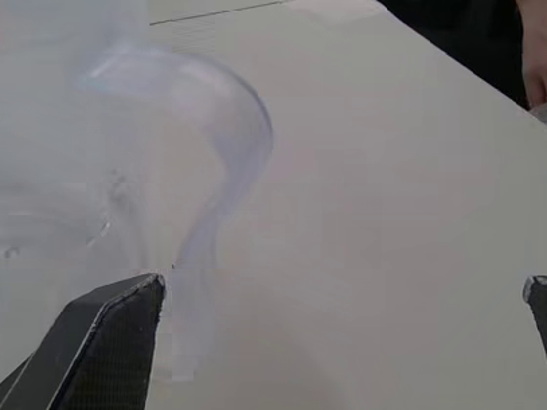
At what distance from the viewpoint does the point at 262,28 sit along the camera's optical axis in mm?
315

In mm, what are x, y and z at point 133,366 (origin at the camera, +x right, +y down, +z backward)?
(-21, 25, -79)

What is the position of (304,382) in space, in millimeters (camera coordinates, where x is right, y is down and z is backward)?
(9, 48, -141)

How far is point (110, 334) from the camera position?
0.234ft

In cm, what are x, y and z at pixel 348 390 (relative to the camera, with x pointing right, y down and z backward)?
(2.1, 5.1, -14.4)

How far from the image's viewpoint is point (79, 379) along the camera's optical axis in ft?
0.20

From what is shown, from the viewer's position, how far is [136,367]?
0.08 metres

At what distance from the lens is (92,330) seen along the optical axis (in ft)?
0.22

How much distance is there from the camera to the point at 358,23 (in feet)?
1.17

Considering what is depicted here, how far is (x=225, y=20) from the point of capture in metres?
0.31

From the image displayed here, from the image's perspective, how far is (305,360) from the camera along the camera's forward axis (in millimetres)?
147

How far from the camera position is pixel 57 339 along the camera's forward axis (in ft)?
0.22
